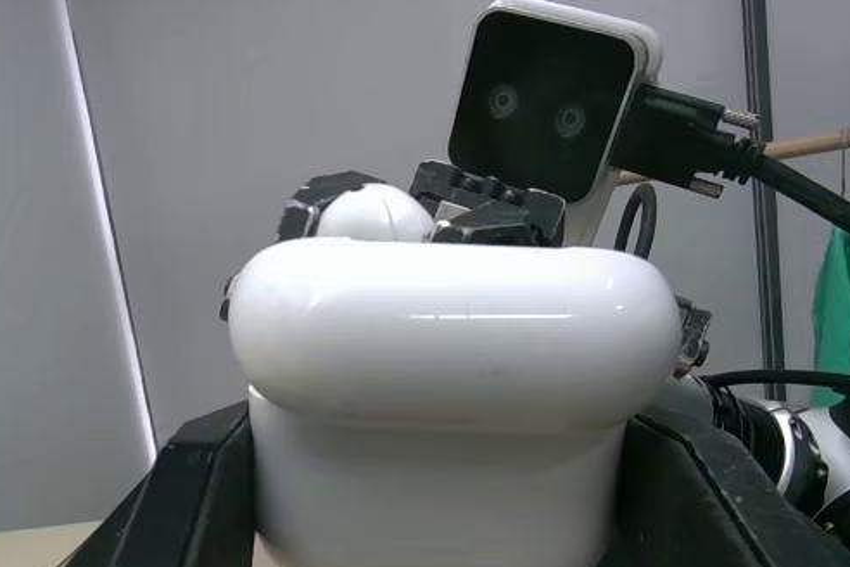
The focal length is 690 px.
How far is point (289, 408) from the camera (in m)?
0.08
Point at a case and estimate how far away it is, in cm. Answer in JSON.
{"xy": [453, 424], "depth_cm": 7.9}
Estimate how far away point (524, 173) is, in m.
0.17
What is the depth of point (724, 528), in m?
0.07
